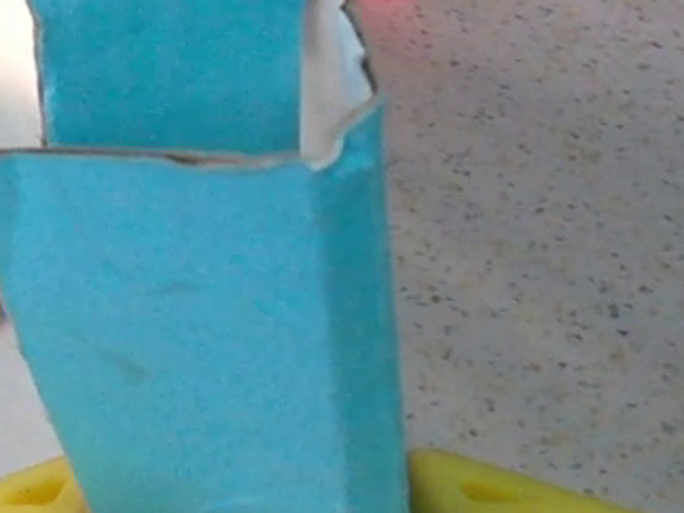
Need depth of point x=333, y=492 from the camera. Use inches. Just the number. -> 2.5
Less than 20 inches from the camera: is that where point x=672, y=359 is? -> yes
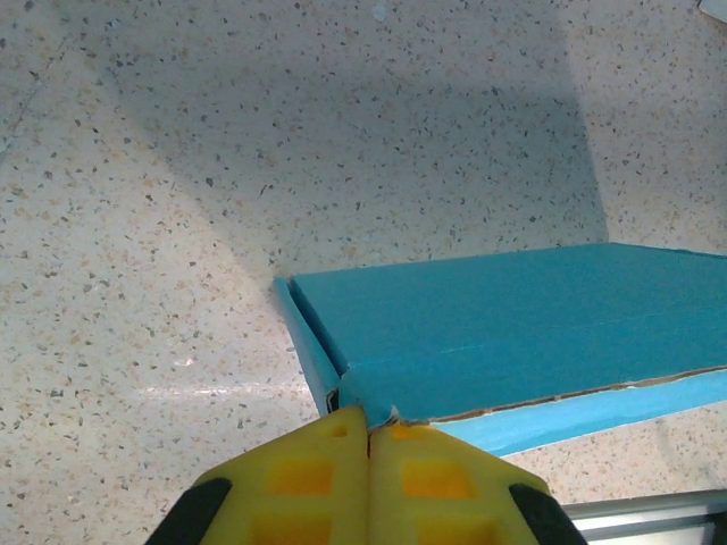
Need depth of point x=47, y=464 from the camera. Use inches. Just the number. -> 8.2
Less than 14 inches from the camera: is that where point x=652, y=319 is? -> yes
